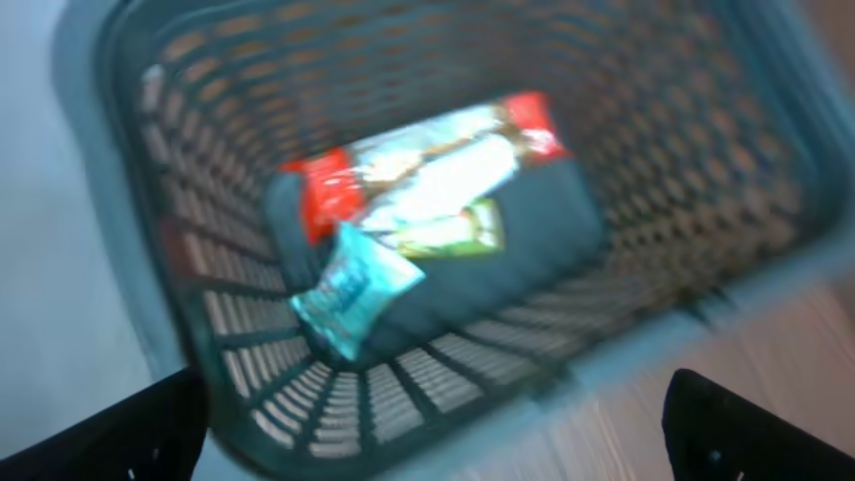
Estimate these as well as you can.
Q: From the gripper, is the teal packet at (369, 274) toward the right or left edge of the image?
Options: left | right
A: left
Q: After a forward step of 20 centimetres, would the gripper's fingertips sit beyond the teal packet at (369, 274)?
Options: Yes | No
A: No
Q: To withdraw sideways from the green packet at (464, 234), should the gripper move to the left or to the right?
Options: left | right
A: left
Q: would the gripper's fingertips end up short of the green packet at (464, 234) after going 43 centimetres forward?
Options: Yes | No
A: No
